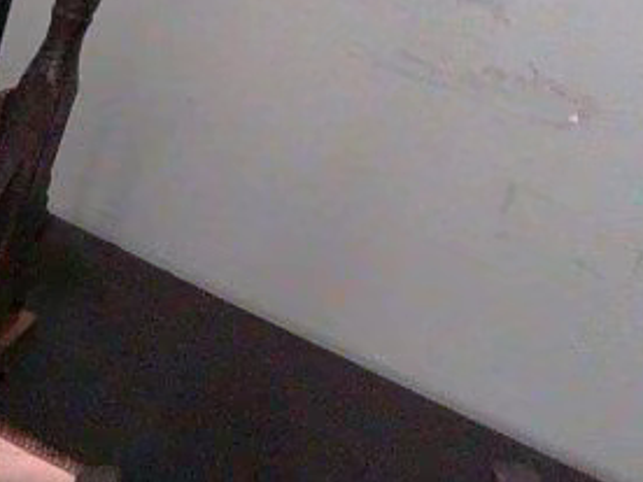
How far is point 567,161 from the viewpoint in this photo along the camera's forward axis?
408 millimetres

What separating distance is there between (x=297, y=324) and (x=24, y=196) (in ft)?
0.701

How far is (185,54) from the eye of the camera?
1.397ft

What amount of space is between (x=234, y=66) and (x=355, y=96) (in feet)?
0.191

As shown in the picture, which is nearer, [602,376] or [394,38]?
[394,38]

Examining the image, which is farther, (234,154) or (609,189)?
(234,154)

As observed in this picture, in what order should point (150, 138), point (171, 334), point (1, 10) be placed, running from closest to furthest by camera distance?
point (1, 10) < point (171, 334) < point (150, 138)

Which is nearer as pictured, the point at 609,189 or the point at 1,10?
the point at 1,10

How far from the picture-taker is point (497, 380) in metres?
0.453

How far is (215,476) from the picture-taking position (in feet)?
1.158

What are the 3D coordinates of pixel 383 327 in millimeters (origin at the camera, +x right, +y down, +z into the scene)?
(30, 42, 455)

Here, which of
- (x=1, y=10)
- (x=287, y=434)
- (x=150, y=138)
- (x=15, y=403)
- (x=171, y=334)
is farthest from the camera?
(x=150, y=138)

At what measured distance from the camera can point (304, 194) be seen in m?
0.439

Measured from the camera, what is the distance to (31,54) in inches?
17.42

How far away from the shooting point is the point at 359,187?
432mm

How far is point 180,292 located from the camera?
1.474ft

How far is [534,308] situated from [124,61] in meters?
0.227

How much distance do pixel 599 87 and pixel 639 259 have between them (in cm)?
8.1

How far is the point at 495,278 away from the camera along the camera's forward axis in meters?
0.435

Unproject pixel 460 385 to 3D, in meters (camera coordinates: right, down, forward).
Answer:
(0.067, 0.070, 0.457)

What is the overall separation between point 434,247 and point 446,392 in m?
0.076

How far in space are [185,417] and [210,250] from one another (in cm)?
11.1

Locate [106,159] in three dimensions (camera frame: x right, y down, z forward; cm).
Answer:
(-10.9, -4.1, 45.6)
